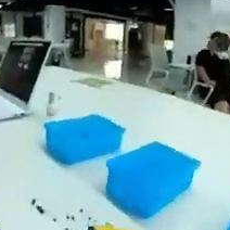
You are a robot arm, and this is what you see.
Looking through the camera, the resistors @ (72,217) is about 320 millimetres away.
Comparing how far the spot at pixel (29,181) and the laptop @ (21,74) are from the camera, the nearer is the spot at pixel (29,181).
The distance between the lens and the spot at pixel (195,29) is 4694 millimetres.
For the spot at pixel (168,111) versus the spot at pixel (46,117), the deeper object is the spot at pixel (168,111).
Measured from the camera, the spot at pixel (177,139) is 667 millimetres away.
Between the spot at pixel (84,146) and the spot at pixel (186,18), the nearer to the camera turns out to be the spot at pixel (84,146).
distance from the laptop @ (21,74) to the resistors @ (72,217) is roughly 585 millimetres
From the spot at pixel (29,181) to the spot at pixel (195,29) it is 5167 millimetres.
